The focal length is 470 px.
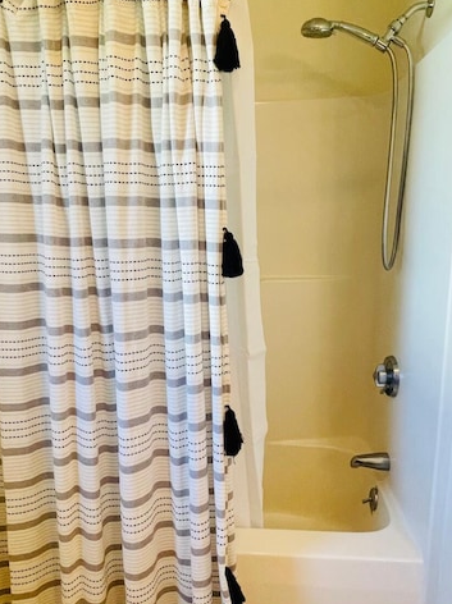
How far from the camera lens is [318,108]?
6.46 feet

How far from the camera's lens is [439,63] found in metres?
1.32

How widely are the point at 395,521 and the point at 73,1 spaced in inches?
68.5

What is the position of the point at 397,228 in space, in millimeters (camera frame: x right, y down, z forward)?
(603, -259, 1655)

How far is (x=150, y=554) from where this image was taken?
1.30 m

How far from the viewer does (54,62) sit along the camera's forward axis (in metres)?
1.12

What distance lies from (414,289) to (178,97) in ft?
3.10

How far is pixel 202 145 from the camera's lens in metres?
1.11

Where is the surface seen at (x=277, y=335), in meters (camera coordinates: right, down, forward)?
(0.23, 0.16, 2.15)

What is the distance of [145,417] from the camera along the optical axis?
1235 millimetres

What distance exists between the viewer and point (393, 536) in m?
1.45

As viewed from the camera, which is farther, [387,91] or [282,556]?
[387,91]

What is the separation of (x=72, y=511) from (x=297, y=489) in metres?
1.19

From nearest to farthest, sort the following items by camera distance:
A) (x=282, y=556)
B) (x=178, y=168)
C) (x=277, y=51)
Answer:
(x=178, y=168), (x=282, y=556), (x=277, y=51)

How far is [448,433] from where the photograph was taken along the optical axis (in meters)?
1.26

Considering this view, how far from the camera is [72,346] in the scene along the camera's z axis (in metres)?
1.23

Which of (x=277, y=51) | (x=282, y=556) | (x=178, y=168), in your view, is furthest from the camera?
(x=277, y=51)

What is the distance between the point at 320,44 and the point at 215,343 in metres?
1.43

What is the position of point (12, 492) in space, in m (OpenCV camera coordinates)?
(-0.60, 0.53, 1.29)

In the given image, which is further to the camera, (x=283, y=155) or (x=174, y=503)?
(x=283, y=155)

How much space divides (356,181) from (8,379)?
1.57m

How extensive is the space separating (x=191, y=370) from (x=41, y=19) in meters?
0.92

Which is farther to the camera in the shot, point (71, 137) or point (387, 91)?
point (387, 91)
